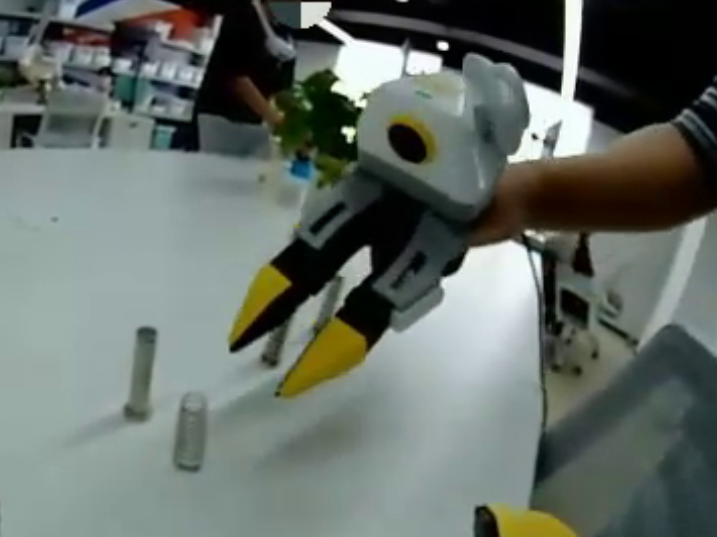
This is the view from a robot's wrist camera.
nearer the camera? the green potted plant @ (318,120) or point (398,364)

point (398,364)

